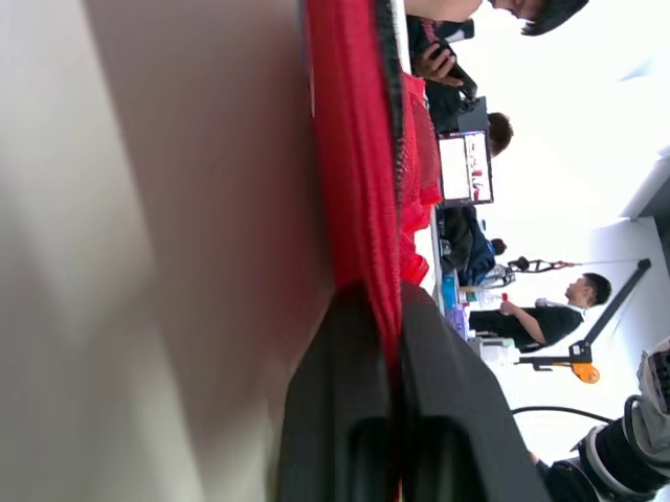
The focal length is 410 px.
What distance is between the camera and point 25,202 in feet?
0.21

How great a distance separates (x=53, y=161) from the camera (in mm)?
69

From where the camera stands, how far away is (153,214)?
0.09m

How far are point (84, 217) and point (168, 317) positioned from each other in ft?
0.09

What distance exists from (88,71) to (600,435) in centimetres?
42.7

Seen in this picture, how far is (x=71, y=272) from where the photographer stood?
0.229 feet

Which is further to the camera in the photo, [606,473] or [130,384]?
[606,473]

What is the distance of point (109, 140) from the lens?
0.261 feet

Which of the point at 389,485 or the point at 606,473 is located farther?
the point at 606,473

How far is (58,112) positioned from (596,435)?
43.1cm

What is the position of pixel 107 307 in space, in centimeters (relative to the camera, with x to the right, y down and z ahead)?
(-4.2, 1.0, 7.5)

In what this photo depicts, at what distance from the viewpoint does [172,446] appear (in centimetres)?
8.6

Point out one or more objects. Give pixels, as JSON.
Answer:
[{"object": "red fabric", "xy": [350, 157]}]

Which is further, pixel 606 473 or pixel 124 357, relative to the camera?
pixel 606 473

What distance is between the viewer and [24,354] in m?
0.06

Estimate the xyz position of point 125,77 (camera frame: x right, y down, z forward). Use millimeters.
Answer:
(-44, -36, 85)

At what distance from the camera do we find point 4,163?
0.205 feet
